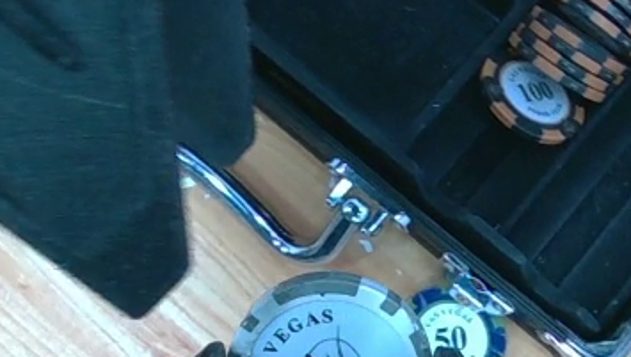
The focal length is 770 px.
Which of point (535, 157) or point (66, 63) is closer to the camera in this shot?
point (66, 63)

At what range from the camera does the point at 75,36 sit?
0.099 meters

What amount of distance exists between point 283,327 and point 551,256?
15.5 cm

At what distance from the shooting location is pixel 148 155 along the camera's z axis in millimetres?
104

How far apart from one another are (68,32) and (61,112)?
0.010 metres

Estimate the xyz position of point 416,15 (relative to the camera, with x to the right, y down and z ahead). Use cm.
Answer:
(3.9, -6.1, 29.4)

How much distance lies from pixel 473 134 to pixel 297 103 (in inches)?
2.65

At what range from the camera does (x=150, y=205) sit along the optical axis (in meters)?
0.106

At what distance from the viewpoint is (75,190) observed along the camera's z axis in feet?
0.344

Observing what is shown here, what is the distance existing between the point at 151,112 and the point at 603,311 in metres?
0.191

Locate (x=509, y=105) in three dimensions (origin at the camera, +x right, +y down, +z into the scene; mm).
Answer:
(66, -24, 257)

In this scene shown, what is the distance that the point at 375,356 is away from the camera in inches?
5.51

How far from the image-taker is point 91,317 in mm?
276

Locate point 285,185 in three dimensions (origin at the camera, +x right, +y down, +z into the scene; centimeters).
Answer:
(-1.0, 0.3, 28.5)

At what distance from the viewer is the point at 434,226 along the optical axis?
244 millimetres

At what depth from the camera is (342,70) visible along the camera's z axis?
0.289 meters

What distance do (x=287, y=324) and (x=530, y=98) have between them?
0.155 m

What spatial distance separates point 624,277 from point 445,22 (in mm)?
115

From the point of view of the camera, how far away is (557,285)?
264mm
